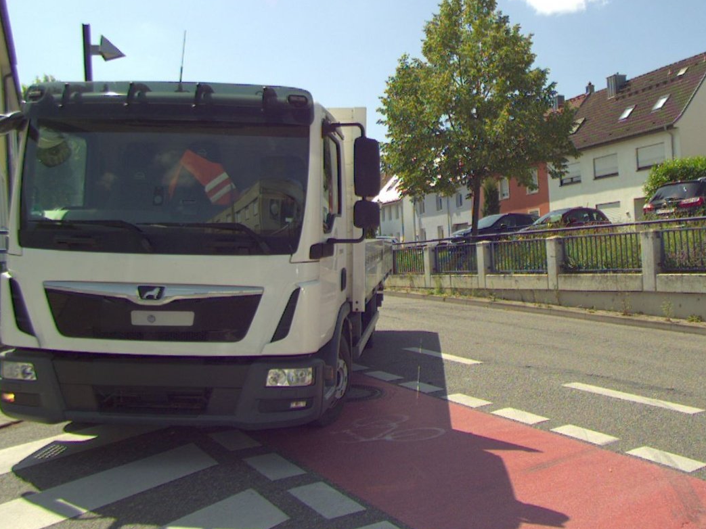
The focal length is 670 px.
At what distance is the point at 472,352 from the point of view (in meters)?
8.81

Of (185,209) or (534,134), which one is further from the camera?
(534,134)

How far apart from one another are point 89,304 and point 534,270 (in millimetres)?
12109

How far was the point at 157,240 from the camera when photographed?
4713 mm

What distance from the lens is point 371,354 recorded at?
8685 millimetres

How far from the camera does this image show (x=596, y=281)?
1364 centimetres

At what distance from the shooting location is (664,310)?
12.2 meters

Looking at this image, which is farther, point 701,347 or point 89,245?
point 701,347

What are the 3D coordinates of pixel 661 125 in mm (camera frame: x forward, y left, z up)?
(36785, -17655, 7633)

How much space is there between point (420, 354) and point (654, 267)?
6.34m

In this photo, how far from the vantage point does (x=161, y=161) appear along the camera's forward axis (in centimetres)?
603

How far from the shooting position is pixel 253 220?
17.5 feet

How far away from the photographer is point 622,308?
12966 mm

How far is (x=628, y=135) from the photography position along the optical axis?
3931 cm

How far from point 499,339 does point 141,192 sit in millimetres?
5947

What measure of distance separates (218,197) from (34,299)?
1.69 m

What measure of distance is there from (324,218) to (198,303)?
1.04m

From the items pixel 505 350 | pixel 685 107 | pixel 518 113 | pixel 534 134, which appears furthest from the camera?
pixel 685 107

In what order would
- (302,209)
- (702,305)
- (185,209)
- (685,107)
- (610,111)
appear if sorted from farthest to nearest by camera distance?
(610,111), (685,107), (702,305), (185,209), (302,209)

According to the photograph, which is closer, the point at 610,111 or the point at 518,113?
the point at 518,113

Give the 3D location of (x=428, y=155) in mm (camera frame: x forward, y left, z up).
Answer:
(22780, -2626, 3605)

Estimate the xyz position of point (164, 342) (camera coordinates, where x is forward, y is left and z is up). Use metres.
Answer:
(4.68, 1.28, -0.51)

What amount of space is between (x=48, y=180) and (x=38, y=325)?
98 cm
